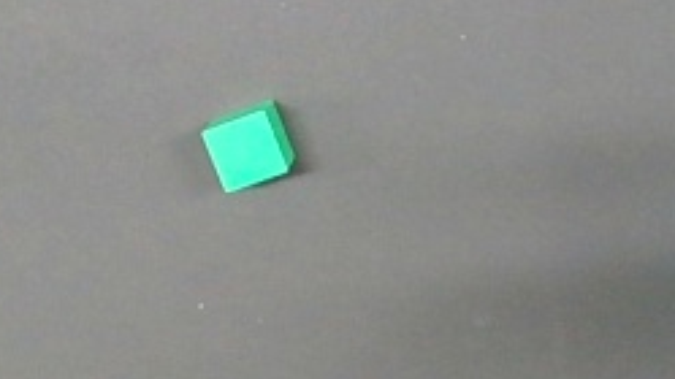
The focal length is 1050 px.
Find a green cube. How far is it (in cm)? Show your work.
Position in the image: (250, 150)
Endpoints: (213, 160), (287, 134)
Apparent size = √((287 − 213)² + (160 − 134)²) = 78 px
True size ≈ 4.2 cm
Distance = focal length × true size / apparent size = 1050 × 4.2 / 78 = 56.5 cm
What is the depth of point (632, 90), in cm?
56.6
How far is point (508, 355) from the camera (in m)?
0.604
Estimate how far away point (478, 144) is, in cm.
57.7
